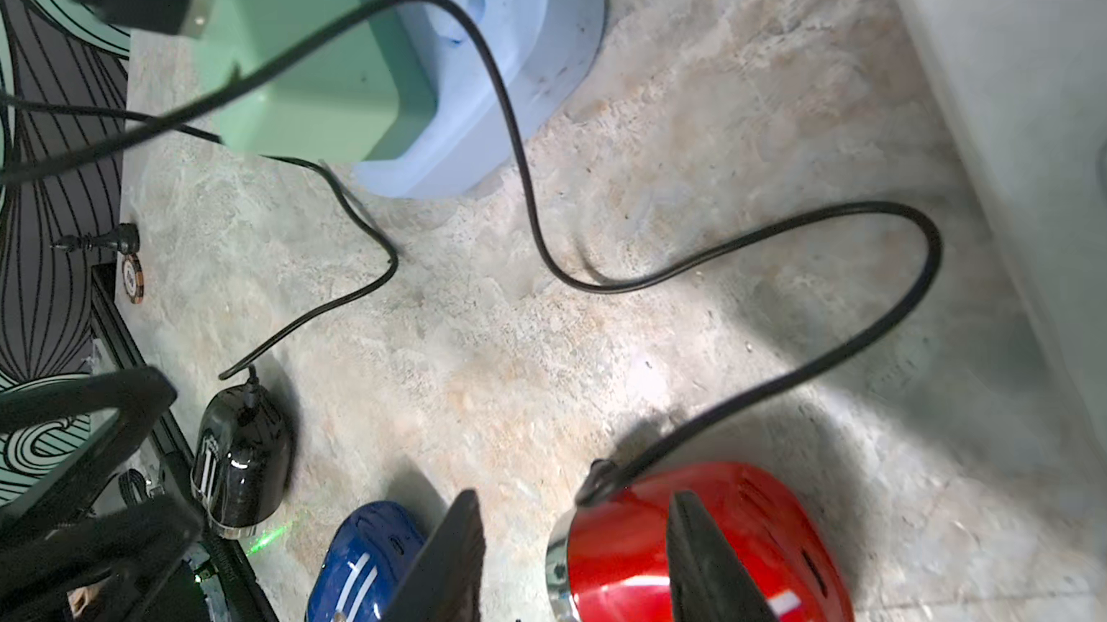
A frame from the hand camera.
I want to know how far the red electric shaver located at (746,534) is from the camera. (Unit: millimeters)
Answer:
100 mm
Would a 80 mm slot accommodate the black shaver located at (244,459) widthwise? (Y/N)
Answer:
Y
